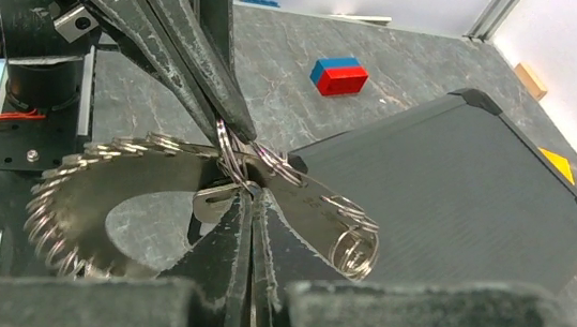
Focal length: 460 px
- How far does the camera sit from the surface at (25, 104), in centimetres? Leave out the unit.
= 42.5
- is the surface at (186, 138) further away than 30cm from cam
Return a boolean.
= true
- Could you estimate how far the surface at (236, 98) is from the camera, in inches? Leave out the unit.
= 5.4
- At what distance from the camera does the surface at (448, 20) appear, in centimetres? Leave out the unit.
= 91.3
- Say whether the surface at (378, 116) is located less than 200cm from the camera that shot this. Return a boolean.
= true
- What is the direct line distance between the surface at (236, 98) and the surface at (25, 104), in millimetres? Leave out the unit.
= 375
